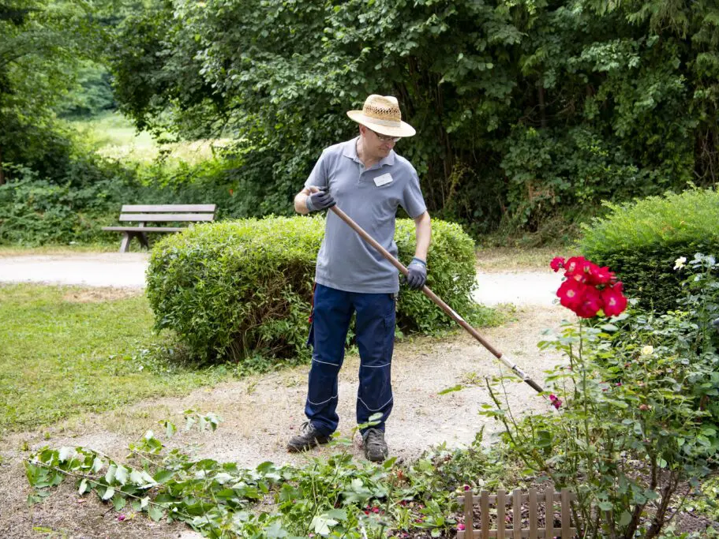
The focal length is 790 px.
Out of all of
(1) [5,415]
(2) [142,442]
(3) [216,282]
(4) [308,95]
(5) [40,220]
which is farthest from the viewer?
(5) [40,220]

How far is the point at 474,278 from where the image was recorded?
7544 mm

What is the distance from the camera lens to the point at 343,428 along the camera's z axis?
15.3ft

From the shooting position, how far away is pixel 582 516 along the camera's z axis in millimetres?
2829

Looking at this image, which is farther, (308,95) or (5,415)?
(308,95)

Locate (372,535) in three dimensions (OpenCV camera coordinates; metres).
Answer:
(0.05, 1.04, 3.09)

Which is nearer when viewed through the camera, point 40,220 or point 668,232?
point 668,232

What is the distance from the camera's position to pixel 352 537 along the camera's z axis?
302cm

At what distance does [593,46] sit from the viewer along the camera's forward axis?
12.0 meters

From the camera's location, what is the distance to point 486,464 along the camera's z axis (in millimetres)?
3696

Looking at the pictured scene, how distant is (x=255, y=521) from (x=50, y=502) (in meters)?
1.02

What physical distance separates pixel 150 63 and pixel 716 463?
16.4 meters

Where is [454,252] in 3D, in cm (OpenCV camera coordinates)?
(88, -15, 734)

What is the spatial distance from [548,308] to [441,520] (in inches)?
189

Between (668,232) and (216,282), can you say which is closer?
(668,232)

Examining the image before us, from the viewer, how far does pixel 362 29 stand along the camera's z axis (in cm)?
1263

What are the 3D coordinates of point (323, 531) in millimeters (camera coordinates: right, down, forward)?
(-136, 984, 2963)

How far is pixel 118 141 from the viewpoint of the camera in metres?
30.0

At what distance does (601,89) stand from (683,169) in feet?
5.79

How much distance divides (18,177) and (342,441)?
16.5 m

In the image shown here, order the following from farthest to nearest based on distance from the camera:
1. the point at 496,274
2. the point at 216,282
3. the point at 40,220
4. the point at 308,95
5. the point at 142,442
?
the point at 40,220 > the point at 308,95 > the point at 496,274 > the point at 216,282 > the point at 142,442

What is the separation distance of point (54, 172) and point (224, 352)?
13.4 m

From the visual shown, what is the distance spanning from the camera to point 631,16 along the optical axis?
1121cm
